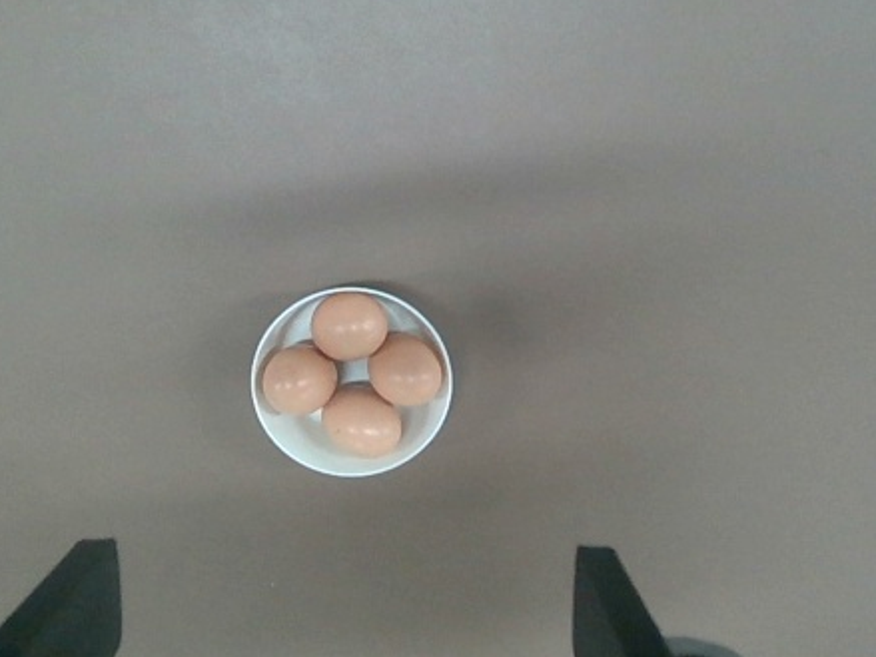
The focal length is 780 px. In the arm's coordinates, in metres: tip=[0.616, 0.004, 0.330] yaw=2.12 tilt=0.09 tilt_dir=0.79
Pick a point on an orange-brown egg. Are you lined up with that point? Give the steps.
Orange-brown egg: at (302, 378)
Spot straight below the gripper: (372, 270)
Gap right in the image ≈ -0.042 m
Gap up in the image ≈ -0.055 m
Image right, in the arm's axes = (cos(yaw), sin(yaw)) = (cos(2.12), sin(2.12)) = (-0.522, 0.853)
Image up, in the arm's axes = (-sin(yaw), cos(yaw)) = (-0.853, -0.522)
Move = gap right × image right + gap up × image up = -0.042 × (-0.522, 0.853) + (-0.055) × (-0.853, -0.522) = (0.069, -0.007) m
Goal = tip + move = (0.616, 0.004) + (0.069, -0.007) = (0.685, -0.003) m
Distance to move = √(0.069² + (-0.007)²) = 0.069 m
Lined up (within 0.02 m)? 0.069 ≥ 0.02, so no
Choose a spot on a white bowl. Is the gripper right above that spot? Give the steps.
White bowl: at (302, 436)
Spot straight below the gripper: (372, 270)
Gap right in the image ≈ -0.045 m
Gap up in the image ≈ -0.098 m
Image right, in the arm's axes = (cos(yaw), sin(yaw)) = (cos(2.12), sin(2.12)) = (-0.522, 0.853)
Image up, in the arm's axes = (-sin(yaw), cos(yaw)) = (-0.853, -0.522)
Move = gap right × image right + gap up × image up = -0.045 × (-0.522, 0.853) + (-0.098) × (-0.853, -0.522) = (0.107, 0.013) m
Goal = tip + move = (0.616, 0.004) + (0.107, 0.013) = (0.723, 0.017) m
Distance to move = √(0.107² + 0.013²) = 0.108 m
Lined up (within 0.02 m)? 0.108 ≥ 0.02, so no
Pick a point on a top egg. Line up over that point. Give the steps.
Top egg: at (350, 322)
Spot straight below the gripper: (372, 270)
Gap right in the image ≈ -0.013 m
Gap up in the image ≈ -0.024 m
Image right, in the arm's axes = (cos(yaw), sin(yaw)) = (cos(2.12), sin(2.12)) = (-0.522, 0.853)
Image up, in the arm's axes = (-sin(yaw), cos(yaw)) = (-0.853, -0.522)
Move = gap right × image right + gap up × image up = -0.013 × (-0.522, 0.853) + (-0.024) × (-0.853, -0.522) = (0.027, 0.001) m
Goal = tip + move = (0.616, 0.004) + (0.027, 0.001) = (0.643, 0.005) m
Distance to move = √(0.027² + 0.001²) = 0.027 m
Already lined up (within 0.02 m)? 0.027 ≥ 0.02, so no
